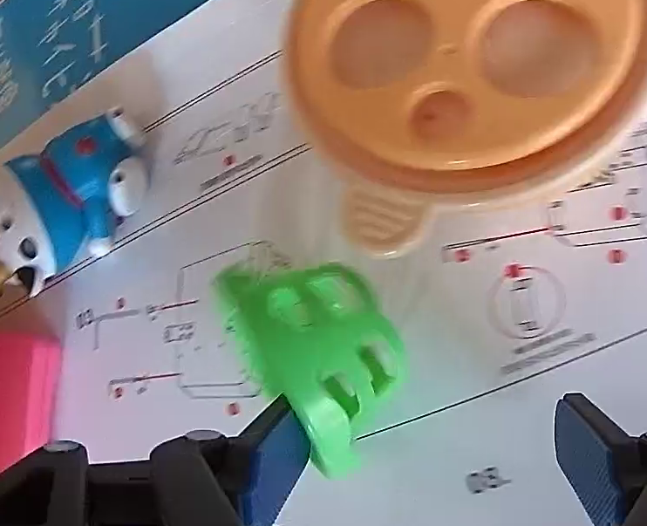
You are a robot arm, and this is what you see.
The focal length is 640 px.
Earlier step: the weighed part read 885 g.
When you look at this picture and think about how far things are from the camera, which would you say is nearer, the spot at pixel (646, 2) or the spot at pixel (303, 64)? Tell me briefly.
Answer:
The spot at pixel (646, 2), it seems.
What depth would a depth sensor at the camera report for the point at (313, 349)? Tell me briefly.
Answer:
Depth: 14.1 centimetres.
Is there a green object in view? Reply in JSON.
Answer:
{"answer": "yes"}
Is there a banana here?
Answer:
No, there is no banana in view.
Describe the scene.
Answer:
A bright green plastic piece with openings lies near a gripper's jaws on a white surface printed with diagrams. An orange item with round recesses is at the top, with a blue and white figurine at the left. Part of a pink object shows at the left edge, and a teal printed area fills the top left corner.
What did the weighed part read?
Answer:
885 g
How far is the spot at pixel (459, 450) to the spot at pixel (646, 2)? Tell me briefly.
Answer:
About 13.0 centimetres.
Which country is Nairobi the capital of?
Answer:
Kenya
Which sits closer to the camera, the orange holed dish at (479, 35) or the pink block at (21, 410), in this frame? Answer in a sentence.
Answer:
The orange holed dish is the nearer one.
